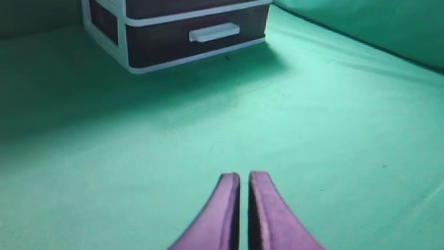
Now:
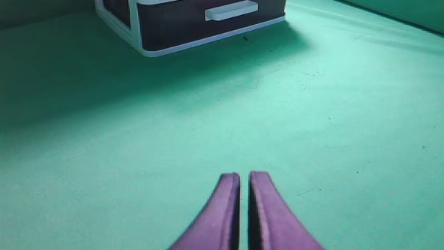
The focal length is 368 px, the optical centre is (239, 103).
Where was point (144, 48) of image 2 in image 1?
[130, 65]
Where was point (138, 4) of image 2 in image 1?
[126, 26]
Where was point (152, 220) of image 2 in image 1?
[135, 231]
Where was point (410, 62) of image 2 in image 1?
[378, 86]
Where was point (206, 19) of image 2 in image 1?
[190, 39]
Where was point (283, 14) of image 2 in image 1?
[263, 36]
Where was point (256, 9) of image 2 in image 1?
[237, 32]
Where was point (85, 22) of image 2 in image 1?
[73, 38]
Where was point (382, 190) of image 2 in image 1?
[345, 205]
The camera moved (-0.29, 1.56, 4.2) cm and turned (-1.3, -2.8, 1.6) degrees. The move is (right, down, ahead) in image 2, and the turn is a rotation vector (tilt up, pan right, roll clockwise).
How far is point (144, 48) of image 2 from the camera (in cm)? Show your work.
Same point in image 1: (130, 65)
Lens distortion: small
Without the rotation = (130, 65) rotated by (1.3, 2.8, -1.6) degrees = (148, 60)
Disparity in y = 60 - 48 = 12 px
Pixels from centre = 60 - 103 = -43 px
Depth = (focal length * move down - pixels from centre * move ahead) / disparity = (368 * 1.56 - (-43) * 4.2) / 12 = (574.08 - (-180.6)) / 12 = 754.68 / 12 = 62.9 cm
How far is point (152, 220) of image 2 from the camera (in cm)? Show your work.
Same point in image 1: (135, 231)
Lens distortion: small
Without the rotation = (135, 231) rotated by (1.3, 2.8, -1.6) degrees = (158, 223)
Disparity in x = 158 - 152 = 6 px, too small to triangulate
Depth by eye: about 36.6 cm
